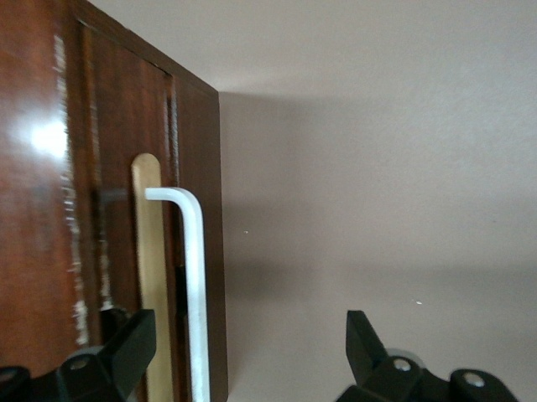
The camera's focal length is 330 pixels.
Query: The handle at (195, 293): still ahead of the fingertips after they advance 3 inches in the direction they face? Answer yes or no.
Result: no
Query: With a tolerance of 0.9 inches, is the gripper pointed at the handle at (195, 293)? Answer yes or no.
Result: no
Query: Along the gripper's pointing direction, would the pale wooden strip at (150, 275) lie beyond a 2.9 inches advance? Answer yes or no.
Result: no
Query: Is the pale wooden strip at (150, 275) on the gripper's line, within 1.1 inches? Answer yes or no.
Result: no
